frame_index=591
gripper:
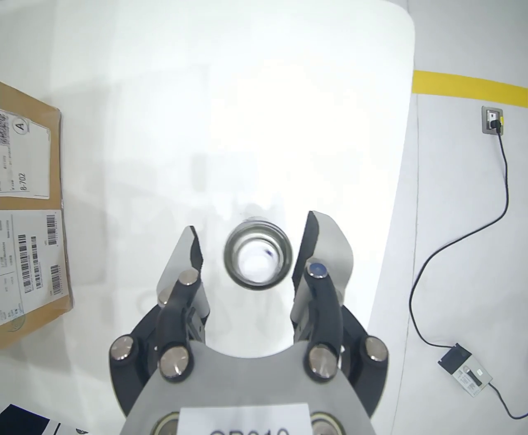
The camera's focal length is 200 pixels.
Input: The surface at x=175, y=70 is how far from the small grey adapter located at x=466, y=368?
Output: 139.6 centimeters
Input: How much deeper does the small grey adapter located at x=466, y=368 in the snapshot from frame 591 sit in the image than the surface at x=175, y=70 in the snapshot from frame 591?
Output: 58.8 centimeters
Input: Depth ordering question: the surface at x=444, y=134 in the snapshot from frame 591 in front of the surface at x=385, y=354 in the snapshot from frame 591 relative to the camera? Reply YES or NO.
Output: NO
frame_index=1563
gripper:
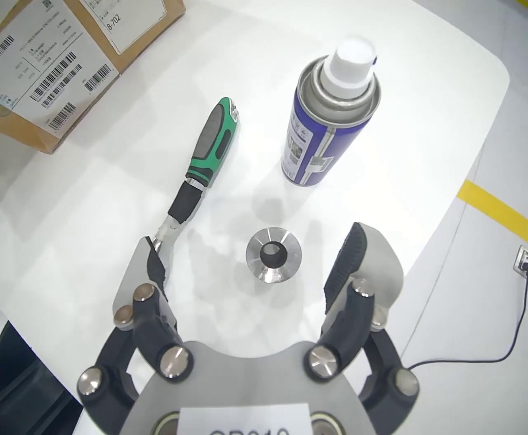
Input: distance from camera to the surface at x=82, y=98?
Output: 19.8 centimeters
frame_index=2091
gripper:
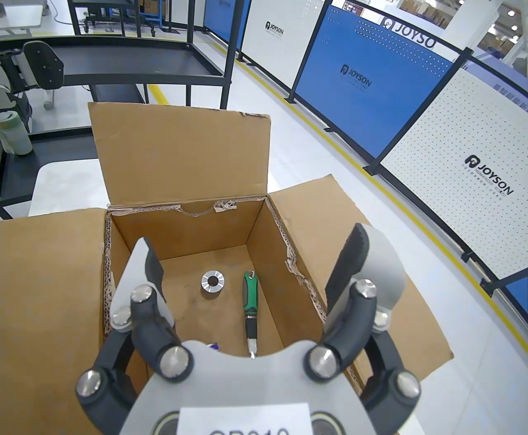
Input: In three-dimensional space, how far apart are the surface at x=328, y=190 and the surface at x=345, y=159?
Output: 203.9 centimeters
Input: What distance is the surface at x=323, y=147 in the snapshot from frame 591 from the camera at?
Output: 19.6 centimeters
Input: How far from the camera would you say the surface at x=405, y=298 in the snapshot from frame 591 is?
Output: 78.6 centimeters
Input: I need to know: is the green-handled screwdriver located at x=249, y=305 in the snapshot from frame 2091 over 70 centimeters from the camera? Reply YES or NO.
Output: NO
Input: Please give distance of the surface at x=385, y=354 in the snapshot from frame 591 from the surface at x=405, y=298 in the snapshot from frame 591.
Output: 94.8 centimeters
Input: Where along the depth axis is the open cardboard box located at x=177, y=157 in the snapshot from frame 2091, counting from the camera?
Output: 25.8 centimeters
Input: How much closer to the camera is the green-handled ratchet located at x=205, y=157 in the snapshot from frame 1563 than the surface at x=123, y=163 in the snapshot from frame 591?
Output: 3.2 centimeters
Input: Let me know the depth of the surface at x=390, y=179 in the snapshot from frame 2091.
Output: 203.3 centimeters
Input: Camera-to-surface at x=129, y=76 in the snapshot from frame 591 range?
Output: 18.9 centimeters
